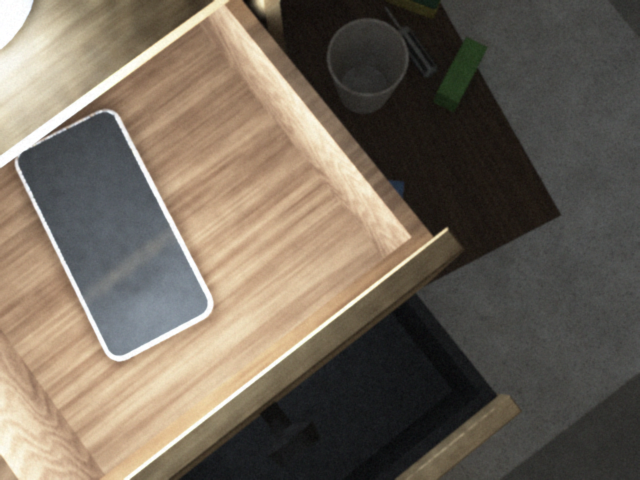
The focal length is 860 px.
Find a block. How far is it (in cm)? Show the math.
Pixel: (460, 74)
Edge pixels: (443, 106), (476, 42)
Size in pixels = sqrt((476 - 443)^2 + (106 - 42)^2) = 72 px
True size ≈ 8.4 cm
Distance from the camera = focal length * true size / size in pixels = 860 * 8.4 / 72 = 100.3 cm
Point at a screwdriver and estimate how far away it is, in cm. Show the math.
Pixel: (415, 49)
Edge pixels: (384, 7), (432, 74)
Size in pixels = sqrt((432 - 384)^2 + (74 - 7)^2) = 82 px
True size ≈ 10.4 cm
Distance from the camera = focal length * true size / size in pixels = 860 * 10.4 / 82 = 109.1 cm
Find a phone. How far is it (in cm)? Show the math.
Pixel: (114, 235)
Edge pixels: (61, 261), (166, 208)
Size in pixels = sqrt((166 - 61)^2 + (261 - 208)^2) = 118 px
True size ≈ 6.9 cm
Distance from the camera = focal length * true size / size in pixels = 860 * 6.9 / 118 = 50.3 cm
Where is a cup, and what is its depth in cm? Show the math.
Pixel: (366, 63)
Edge pixels: (340, 96), (390, 25)
Size in pixels = sqrt((390 - 340)^2 + (96 - 25)^2) = 87 px
True size ≈ 9.5 cm
Distance from the camera = focal length * true size / size in pixels = 860 * 9.5 / 87 = 93.9 cm
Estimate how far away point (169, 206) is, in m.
0.521
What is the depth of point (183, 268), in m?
0.507
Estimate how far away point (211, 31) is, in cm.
50.8
